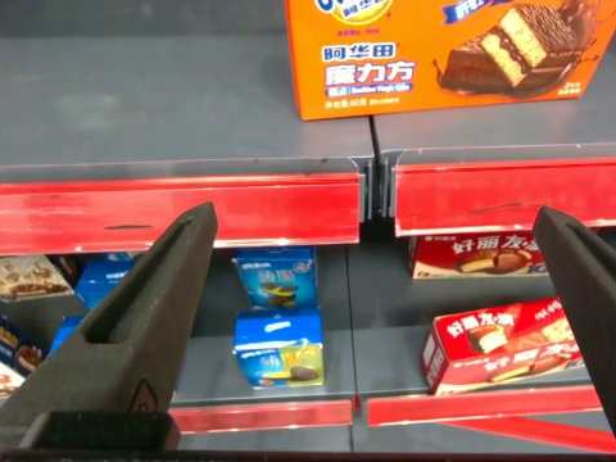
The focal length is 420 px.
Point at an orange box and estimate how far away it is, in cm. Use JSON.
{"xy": [392, 55], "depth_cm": 22.0}
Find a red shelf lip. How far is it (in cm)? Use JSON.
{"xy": [474, 196], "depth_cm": 23.4}
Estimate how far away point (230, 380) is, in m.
0.553
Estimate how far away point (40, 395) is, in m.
0.066
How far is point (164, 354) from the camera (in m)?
0.088
